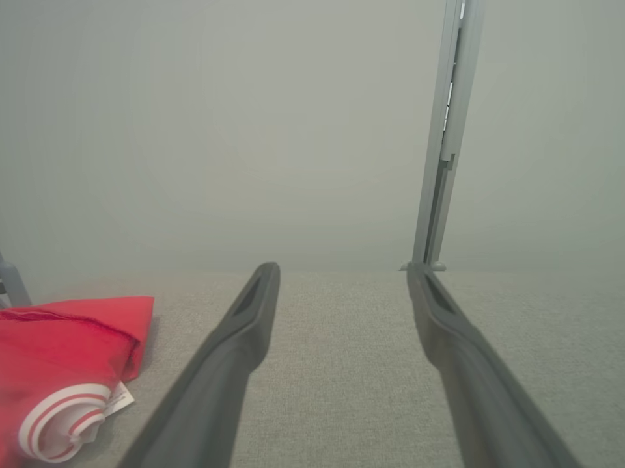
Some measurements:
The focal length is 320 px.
real distance the spot at [396, 286] to the spot at [437, 134]:
39.3 centimeters.
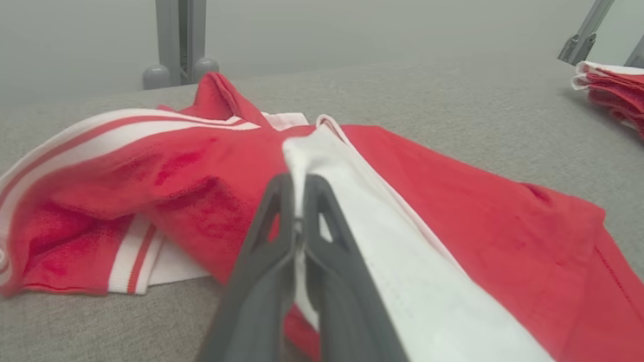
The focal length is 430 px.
real distance the spot at [147, 54] to the spot at [498, 203]:
50.6 centimeters.
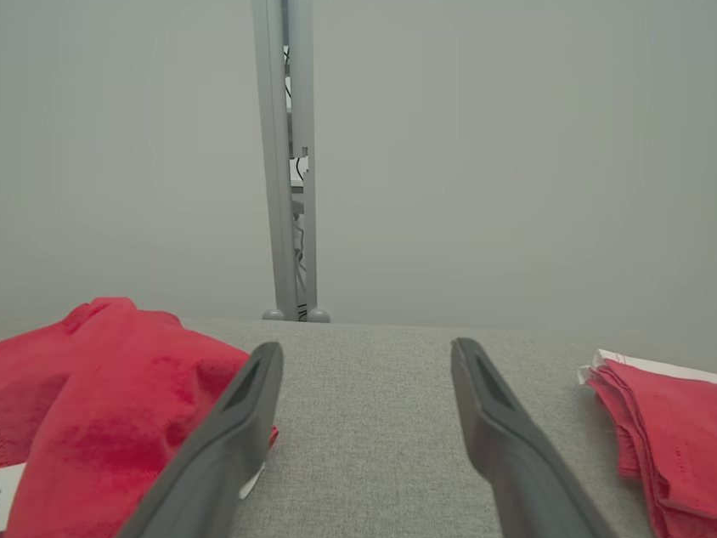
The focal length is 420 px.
real distance the spot at [155, 535] to the spot at [403, 428]:
22.3 centimeters.
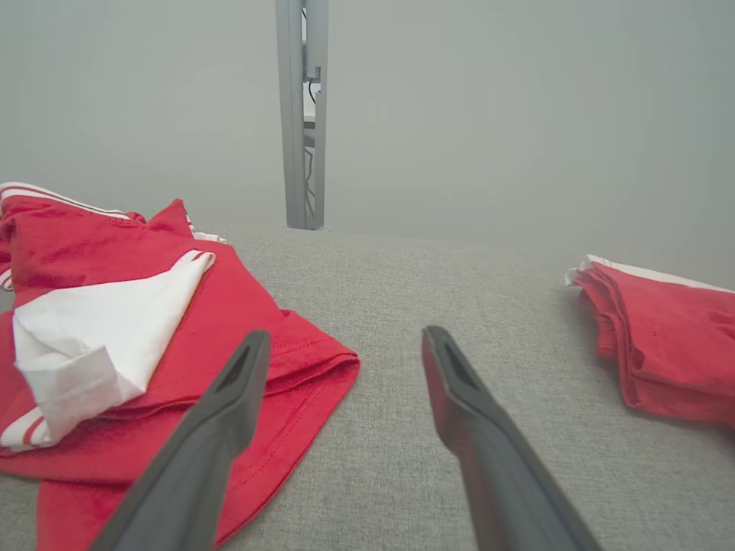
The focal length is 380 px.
real distance the spot at [269, 291] to the spot at [418, 279]:
12.4 centimeters.
